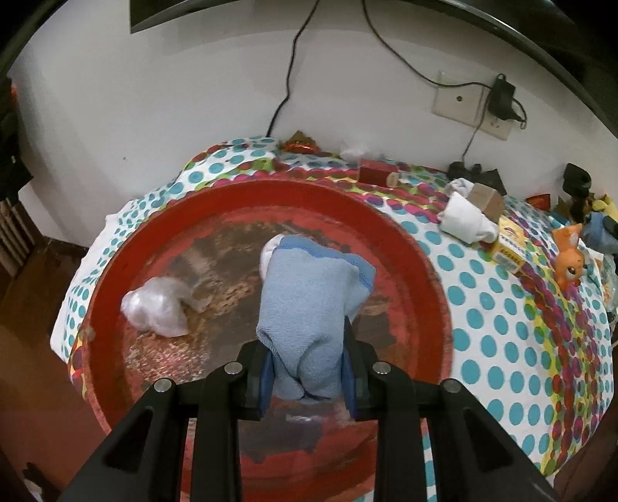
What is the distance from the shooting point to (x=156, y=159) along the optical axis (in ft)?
1.556

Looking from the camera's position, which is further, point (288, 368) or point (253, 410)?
point (288, 368)

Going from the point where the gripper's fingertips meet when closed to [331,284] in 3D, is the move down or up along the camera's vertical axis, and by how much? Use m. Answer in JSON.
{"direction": "up", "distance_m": 0.024}

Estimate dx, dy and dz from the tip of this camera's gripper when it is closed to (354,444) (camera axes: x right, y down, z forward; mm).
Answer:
(34, 96, 1)

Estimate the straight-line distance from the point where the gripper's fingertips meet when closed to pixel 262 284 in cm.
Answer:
10.1

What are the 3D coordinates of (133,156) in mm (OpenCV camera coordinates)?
(-471, -286, 469)

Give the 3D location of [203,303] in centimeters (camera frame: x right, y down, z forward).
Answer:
(-9.7, 3.8, 20.5)

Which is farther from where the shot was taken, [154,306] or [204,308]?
[204,308]

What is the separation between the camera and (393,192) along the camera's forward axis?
33.1cm

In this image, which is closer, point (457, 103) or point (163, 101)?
point (457, 103)

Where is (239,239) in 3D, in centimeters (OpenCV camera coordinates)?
(-7.7, -2.5, 25.9)

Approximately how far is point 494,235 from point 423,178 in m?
0.180

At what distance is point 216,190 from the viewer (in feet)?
0.871

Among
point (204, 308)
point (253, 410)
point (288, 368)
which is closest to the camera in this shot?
point (253, 410)

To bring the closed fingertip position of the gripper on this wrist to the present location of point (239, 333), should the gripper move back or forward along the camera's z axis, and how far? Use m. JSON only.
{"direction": "forward", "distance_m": 0.058}

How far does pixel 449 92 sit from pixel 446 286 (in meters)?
0.324

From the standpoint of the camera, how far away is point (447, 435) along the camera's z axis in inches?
1.85

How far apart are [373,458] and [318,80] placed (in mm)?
482

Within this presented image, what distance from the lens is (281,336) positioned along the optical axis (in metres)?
0.096

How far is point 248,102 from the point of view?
1.172 feet

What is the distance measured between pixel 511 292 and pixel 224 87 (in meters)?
0.562

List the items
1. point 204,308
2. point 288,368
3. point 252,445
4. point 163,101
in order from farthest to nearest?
point 163,101, point 204,308, point 252,445, point 288,368

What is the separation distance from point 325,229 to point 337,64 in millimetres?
284

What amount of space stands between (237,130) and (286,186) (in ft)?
0.798

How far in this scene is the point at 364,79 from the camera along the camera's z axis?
298 mm

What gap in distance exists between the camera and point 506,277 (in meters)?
0.232

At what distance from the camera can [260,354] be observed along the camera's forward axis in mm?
89
